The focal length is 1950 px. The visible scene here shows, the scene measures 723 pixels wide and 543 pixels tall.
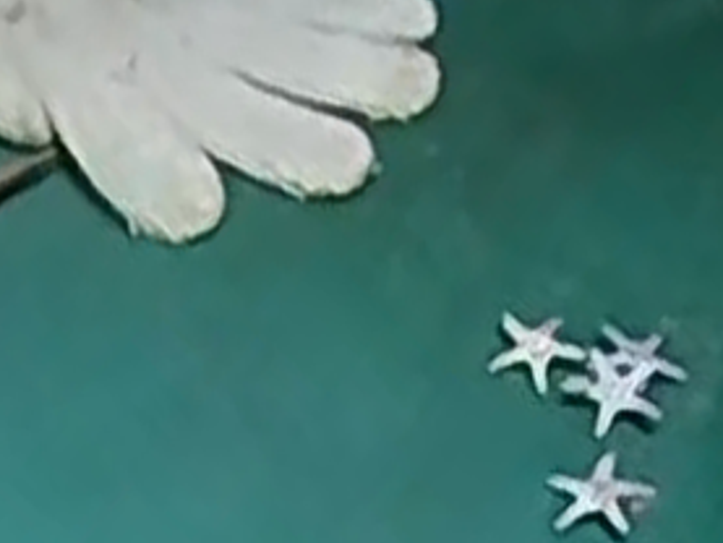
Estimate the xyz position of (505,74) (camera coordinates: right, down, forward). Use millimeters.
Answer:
(43, -60, 602)

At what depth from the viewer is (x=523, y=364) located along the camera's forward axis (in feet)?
1.65

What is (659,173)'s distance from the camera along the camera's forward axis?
565 mm

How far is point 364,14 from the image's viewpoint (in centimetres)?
61.9

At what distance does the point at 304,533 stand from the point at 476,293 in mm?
97

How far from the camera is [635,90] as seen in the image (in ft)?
1.95

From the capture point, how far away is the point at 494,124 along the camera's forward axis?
1.911 feet

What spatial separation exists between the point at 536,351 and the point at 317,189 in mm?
85

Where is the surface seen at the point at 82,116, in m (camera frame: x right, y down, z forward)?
(-0.080, -0.045, 0.555)

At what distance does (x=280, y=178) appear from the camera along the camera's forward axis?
0.55m

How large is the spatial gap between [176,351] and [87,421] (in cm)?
3.4

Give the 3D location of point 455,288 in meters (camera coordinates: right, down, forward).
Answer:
(0.025, 0.005, 0.524)

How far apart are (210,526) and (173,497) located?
1.4cm

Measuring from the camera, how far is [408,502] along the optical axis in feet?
1.52

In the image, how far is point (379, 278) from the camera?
1.740ft

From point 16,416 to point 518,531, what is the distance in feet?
0.42

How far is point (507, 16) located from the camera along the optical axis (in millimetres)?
636
